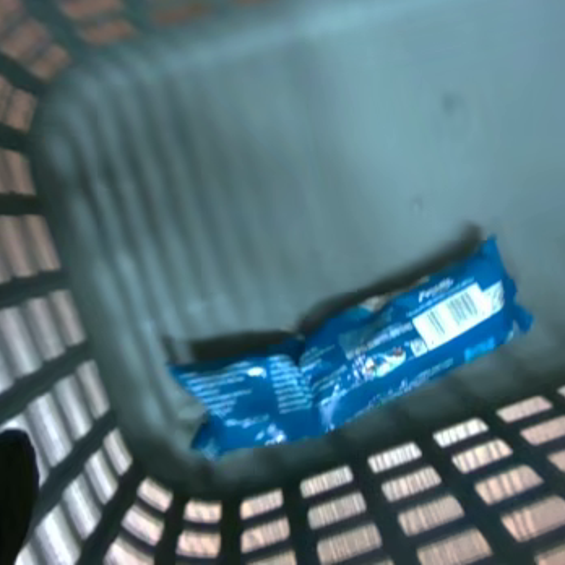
> If the image were cropped to keep only x >= width / 2, would the white barcode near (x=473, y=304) be cut out?
no
> After turning the picture upside down, would the white barcode end up nearer the bottom edge than the blue crinkled plastic biscuit packet near (x=281, y=395)?
yes
> In standard image pixel coordinates, would the check x(the white barcode) < x(the blue crinkled plastic biscuit packet near (x=281, y=395)) pass?
no
